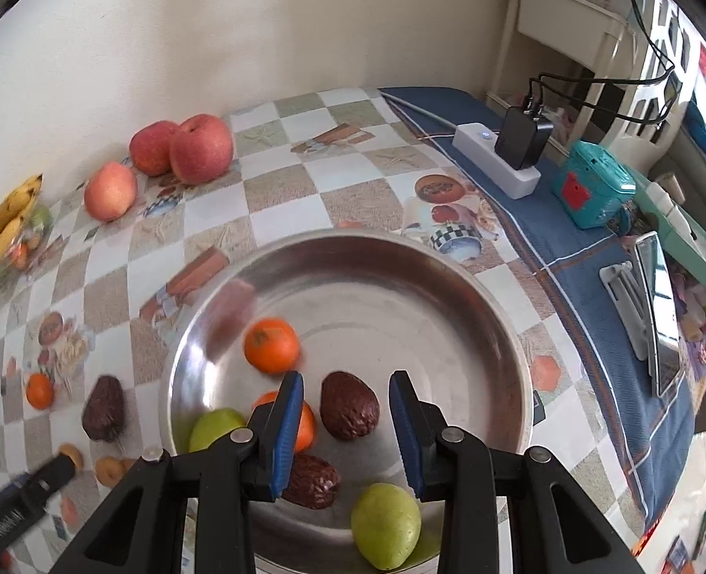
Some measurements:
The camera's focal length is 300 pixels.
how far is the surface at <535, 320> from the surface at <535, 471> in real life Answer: That's roughly 7.5 inches.
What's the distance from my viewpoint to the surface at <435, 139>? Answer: Close to 13.5 inches.
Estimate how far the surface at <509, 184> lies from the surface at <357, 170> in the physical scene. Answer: Approximately 6.7 inches.
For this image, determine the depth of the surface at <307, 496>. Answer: The camera is 5.1 inches from the surface at <307, 496>.
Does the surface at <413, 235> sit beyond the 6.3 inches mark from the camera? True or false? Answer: true
